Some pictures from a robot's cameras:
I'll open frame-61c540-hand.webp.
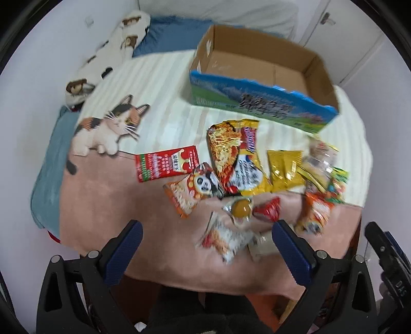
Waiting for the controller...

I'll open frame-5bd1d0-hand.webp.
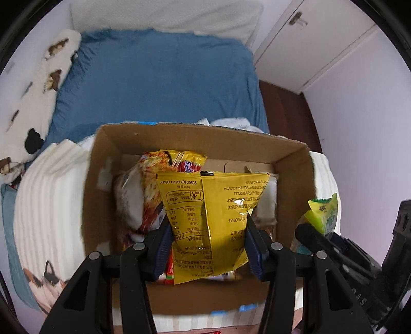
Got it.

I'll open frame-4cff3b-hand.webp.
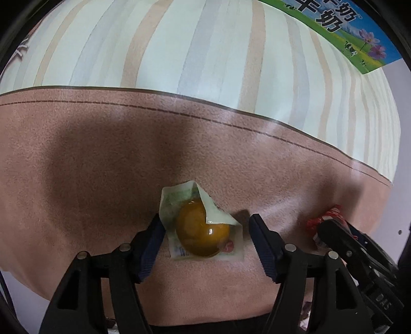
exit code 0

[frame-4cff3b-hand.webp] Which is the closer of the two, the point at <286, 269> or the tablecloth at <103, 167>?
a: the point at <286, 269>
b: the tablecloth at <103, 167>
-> a
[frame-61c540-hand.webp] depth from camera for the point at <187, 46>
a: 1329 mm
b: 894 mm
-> b
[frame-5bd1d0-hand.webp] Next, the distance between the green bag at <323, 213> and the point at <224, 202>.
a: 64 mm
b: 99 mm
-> b
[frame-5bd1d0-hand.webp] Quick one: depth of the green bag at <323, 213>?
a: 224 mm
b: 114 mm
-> b
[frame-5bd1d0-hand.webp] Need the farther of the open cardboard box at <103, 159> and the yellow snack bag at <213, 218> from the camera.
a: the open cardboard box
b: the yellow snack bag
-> a
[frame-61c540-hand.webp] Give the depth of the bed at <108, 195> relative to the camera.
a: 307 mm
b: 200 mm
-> a
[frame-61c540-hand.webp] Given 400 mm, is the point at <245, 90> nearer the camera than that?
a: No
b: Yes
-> b
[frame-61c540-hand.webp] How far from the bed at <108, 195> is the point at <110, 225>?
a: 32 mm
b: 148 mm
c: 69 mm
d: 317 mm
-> c
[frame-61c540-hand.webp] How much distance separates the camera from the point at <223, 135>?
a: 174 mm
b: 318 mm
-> b
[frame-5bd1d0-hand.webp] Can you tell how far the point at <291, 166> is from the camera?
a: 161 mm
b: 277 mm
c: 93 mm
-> b
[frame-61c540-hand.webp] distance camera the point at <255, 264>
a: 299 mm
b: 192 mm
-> a
